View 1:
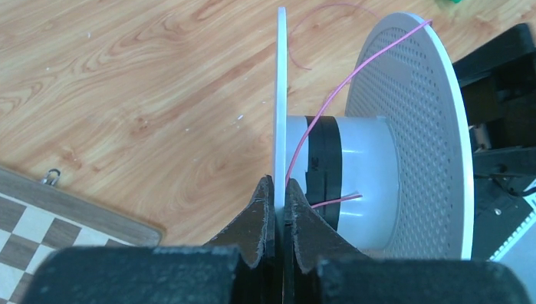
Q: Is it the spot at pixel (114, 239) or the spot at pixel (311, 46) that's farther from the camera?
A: The spot at pixel (311, 46)
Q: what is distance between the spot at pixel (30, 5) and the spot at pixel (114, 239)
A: 31cm
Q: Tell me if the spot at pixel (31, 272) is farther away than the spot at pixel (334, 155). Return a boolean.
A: True
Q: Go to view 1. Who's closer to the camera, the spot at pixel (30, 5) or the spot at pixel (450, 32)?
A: The spot at pixel (30, 5)
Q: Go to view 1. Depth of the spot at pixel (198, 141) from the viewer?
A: 43cm
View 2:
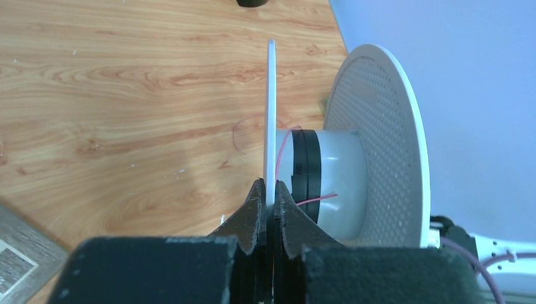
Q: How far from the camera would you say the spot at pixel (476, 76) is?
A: 66cm
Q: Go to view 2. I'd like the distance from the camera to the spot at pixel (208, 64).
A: 50cm
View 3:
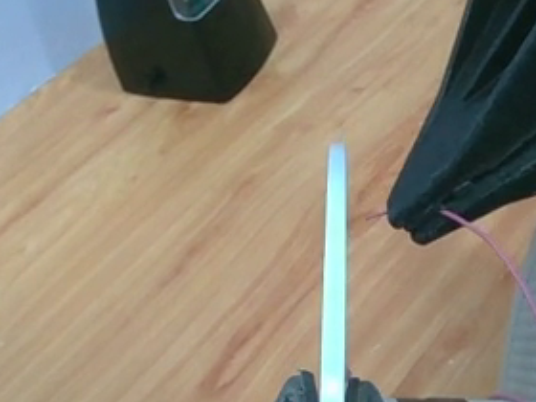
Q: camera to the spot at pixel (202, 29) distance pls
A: 60cm
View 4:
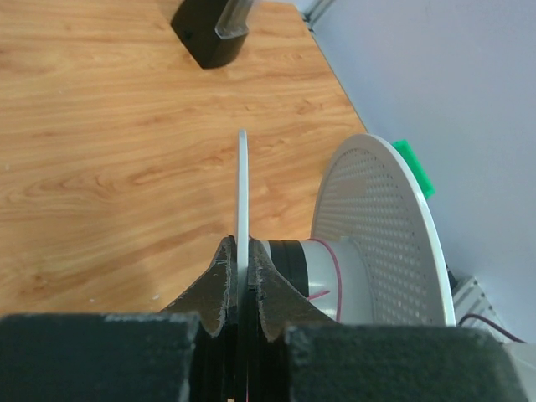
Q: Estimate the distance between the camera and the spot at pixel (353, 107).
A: 92cm
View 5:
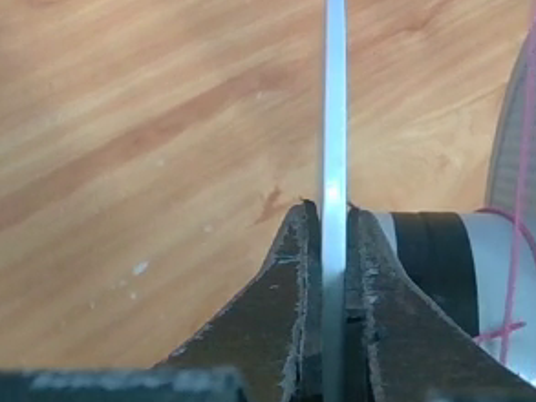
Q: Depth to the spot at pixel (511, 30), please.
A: 51cm
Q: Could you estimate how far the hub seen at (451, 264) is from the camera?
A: 18cm
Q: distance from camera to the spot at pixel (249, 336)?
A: 9cm
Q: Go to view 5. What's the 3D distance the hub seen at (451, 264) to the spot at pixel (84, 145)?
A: 25cm
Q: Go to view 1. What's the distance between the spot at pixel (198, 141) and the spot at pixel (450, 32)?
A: 43cm
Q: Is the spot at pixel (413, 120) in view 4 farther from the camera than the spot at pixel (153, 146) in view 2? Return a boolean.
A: True
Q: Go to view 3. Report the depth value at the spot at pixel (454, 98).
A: 24cm
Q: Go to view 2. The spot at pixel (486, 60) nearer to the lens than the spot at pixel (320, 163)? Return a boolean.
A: False
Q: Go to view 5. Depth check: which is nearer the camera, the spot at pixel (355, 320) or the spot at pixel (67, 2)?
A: The spot at pixel (355, 320)
